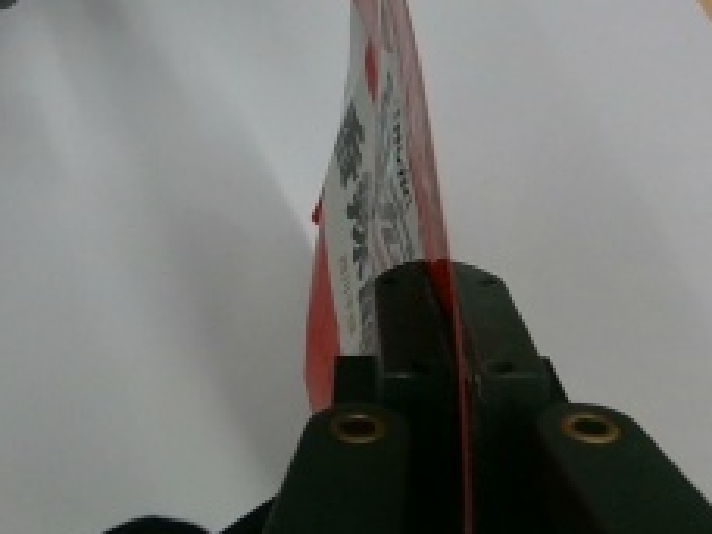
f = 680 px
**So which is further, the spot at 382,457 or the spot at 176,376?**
spot at 176,376

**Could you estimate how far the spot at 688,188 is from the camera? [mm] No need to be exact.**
367

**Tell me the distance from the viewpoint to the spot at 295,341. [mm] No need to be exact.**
313

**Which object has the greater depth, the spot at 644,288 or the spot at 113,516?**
spot at 644,288

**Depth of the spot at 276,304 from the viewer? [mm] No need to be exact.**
319

